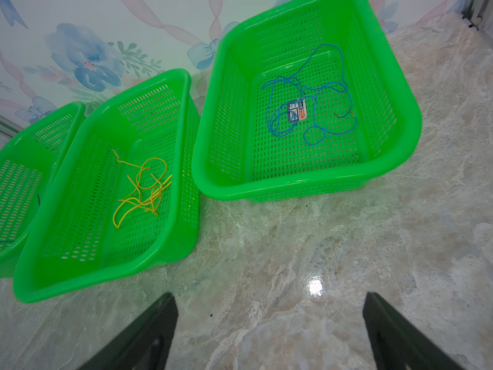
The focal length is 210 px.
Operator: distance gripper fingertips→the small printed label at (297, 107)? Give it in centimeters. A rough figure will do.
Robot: 36 centimeters away.
